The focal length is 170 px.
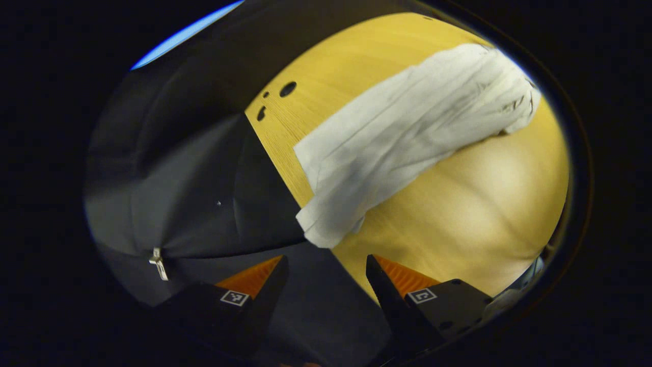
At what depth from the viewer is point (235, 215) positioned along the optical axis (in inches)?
18.17

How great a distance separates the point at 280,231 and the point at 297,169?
373 millimetres

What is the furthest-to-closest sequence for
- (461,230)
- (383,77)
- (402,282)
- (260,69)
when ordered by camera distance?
(260,69), (383,77), (461,230), (402,282)

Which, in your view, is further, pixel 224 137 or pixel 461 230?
pixel 224 137

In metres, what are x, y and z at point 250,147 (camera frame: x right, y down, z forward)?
(-0.261, -0.154, 0.512)

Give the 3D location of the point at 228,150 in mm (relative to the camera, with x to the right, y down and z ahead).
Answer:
(-322, -136, 466)

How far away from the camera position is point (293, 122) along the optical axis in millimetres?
278

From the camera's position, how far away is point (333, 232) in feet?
0.654

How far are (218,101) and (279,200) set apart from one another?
1.432 ft

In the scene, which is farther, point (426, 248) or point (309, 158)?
point (309, 158)

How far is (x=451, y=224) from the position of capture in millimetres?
135

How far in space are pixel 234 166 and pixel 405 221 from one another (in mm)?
522

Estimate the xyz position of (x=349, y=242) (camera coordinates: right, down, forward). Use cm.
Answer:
(3.1, 8.1, 19.4)

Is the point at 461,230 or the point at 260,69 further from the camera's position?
the point at 260,69

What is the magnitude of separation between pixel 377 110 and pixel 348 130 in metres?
0.052

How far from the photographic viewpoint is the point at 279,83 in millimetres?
340

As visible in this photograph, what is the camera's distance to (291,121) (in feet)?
0.926

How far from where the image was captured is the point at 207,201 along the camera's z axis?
0.412m

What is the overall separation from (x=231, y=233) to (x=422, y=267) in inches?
19.93

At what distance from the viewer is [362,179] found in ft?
0.612

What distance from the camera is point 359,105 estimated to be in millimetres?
208

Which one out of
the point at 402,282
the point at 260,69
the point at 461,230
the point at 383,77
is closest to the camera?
the point at 402,282

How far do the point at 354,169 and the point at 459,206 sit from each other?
135mm
